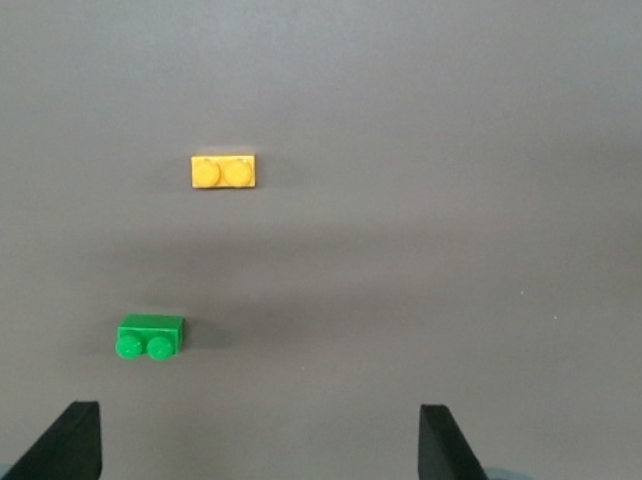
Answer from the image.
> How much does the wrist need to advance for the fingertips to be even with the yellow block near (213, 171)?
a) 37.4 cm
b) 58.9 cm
a
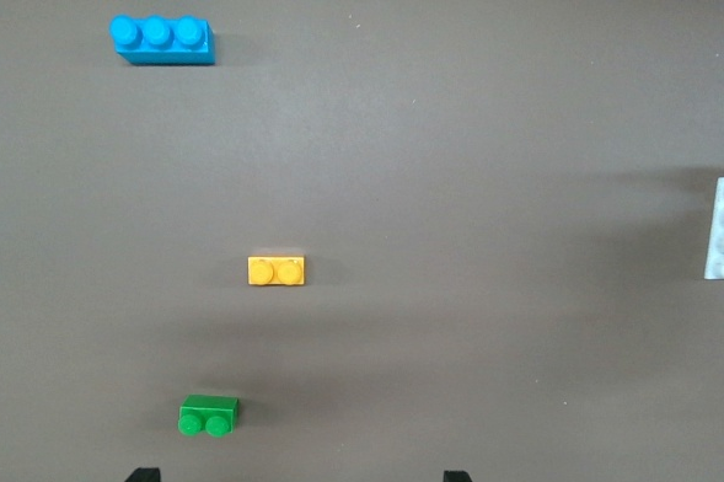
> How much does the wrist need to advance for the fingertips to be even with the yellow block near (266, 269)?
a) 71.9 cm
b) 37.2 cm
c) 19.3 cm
b
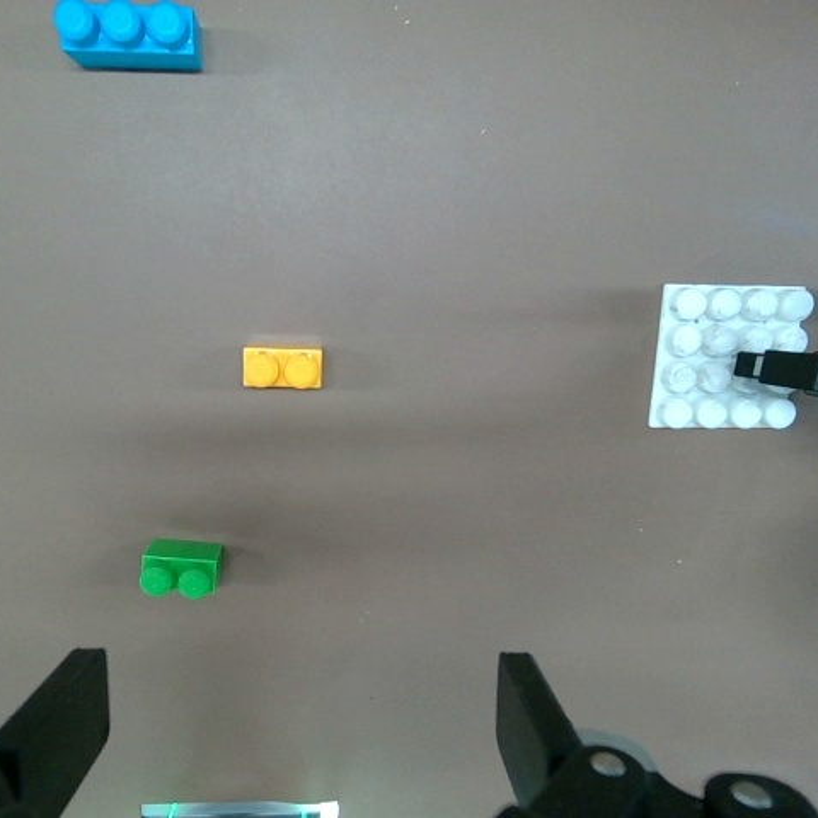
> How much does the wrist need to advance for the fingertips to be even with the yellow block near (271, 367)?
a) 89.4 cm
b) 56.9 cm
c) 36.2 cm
c
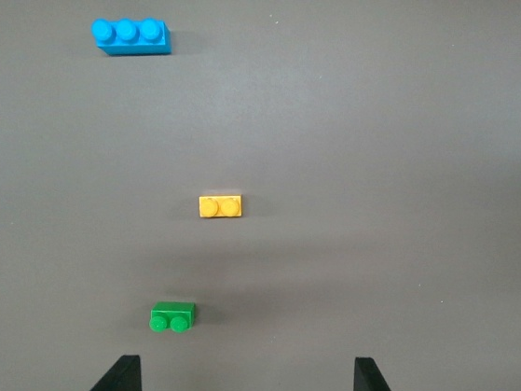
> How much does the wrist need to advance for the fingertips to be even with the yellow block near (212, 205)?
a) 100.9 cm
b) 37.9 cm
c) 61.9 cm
b
